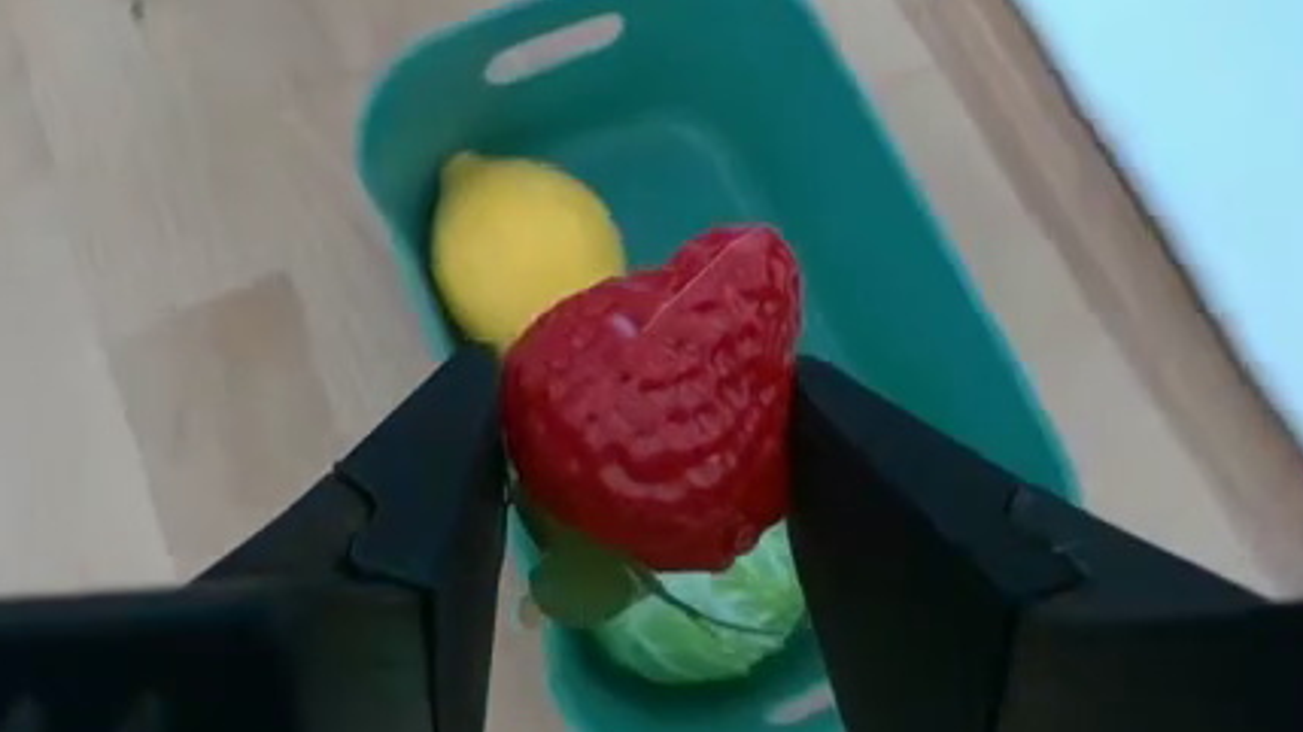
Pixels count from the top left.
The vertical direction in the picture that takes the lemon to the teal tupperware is up.
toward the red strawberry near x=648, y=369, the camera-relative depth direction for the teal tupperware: closer
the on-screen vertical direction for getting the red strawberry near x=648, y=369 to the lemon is up
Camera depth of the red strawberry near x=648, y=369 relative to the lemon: closer.
